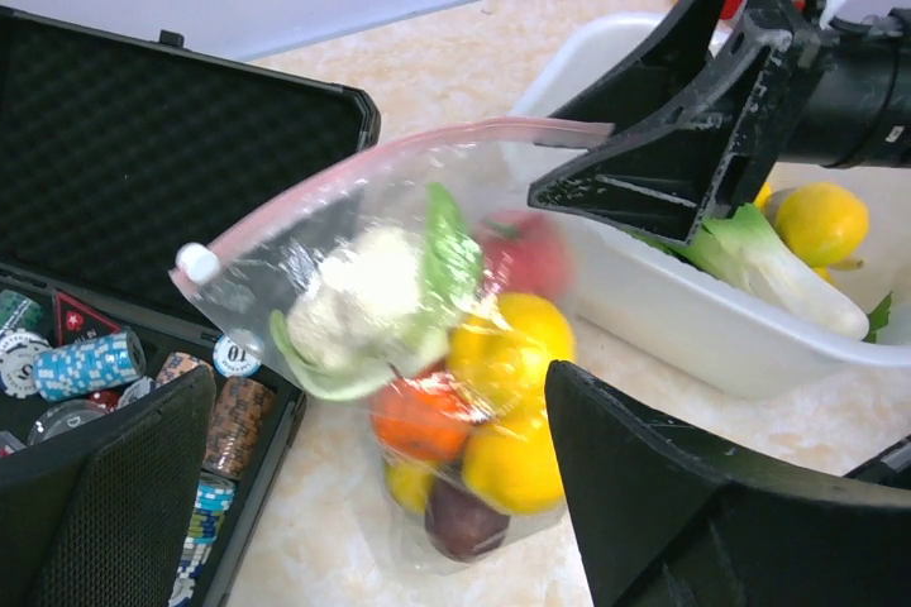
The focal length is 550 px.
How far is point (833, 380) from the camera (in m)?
0.493
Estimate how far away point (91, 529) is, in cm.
8.3
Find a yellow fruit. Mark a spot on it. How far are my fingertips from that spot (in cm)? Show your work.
Where the fingertips would meet: at (383, 375), depth ≈ 14.9 cm
Yellow fruit: at (823, 218), depth ≈ 47.7 cm
Ahead = object depth - fingertip depth = 47.7 - 14.9 = 32.8 cm
Right of the fingertips ≈ 38.8 cm
Down from the fingertips ≈ -9.5 cm
Total distance = √(ahead² + right² + down²) = √(32.8² + 38.8² + (-9.5)²) = 51.7 cm
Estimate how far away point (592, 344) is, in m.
0.505
